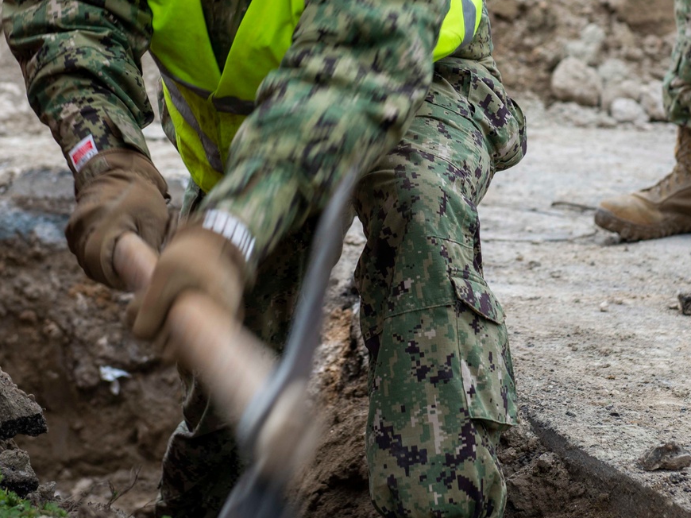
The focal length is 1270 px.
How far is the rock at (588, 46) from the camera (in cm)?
635.5
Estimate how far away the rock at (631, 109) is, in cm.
605.1
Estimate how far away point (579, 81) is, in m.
6.195
